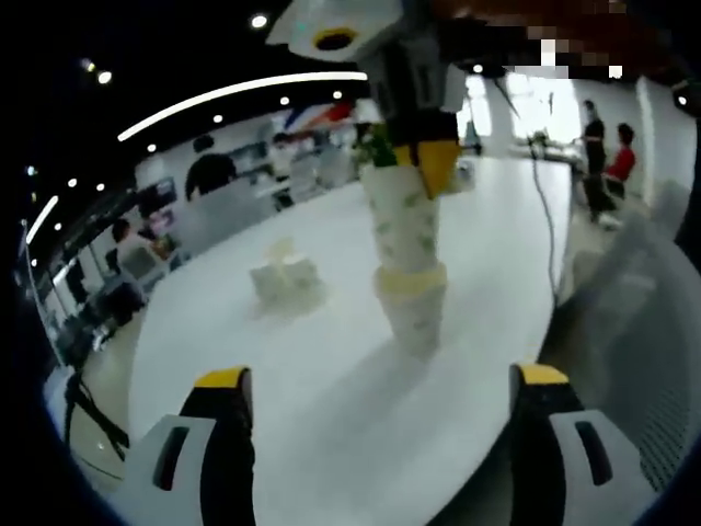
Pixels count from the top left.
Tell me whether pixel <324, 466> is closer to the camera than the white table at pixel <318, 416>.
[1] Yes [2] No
1
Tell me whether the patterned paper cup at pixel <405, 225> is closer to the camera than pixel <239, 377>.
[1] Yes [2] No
2
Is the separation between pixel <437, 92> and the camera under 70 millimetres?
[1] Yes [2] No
2
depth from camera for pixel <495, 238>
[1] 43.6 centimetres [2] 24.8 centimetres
1
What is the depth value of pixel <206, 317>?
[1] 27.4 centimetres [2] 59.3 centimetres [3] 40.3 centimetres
3
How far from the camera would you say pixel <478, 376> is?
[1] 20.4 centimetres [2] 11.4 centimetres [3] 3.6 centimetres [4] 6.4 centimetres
1
